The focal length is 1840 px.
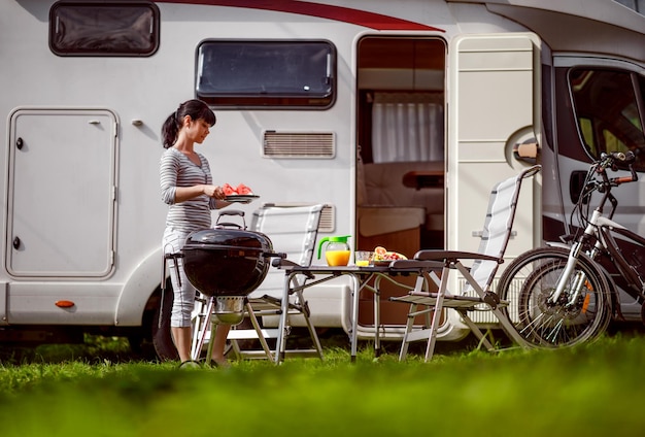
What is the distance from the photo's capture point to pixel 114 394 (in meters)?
2.41

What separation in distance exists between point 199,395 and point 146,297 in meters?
8.63

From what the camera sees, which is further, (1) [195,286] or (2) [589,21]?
(2) [589,21]

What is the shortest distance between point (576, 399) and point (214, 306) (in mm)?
6094

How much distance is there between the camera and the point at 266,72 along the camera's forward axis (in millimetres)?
11102

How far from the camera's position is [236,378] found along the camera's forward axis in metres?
2.56

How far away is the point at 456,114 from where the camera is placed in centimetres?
1095

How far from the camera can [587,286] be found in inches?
397

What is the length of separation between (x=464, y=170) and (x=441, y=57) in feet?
15.7

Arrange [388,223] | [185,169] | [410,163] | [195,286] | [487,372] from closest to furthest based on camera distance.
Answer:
[487,372], [195,286], [185,169], [388,223], [410,163]

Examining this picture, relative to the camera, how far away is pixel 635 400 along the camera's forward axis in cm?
215

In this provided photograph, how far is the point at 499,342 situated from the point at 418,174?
5704 millimetres

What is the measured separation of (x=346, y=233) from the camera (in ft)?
35.7

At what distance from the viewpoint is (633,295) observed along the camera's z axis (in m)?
10.7

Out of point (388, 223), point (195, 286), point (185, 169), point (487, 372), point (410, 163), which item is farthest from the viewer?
point (410, 163)

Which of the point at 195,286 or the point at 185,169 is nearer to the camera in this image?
the point at 195,286

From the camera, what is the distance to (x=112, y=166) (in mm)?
11016

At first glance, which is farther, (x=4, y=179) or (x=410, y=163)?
(x=410, y=163)

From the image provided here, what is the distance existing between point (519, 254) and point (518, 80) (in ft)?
3.40

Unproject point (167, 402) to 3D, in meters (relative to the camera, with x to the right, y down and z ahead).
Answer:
(-0.19, 0.23, 2.26)

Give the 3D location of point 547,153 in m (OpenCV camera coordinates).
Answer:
(1.34, -0.39, 10.97)

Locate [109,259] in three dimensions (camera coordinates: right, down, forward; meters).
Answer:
(-1.26, 0.24, 10.88)

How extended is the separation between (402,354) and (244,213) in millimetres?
1971
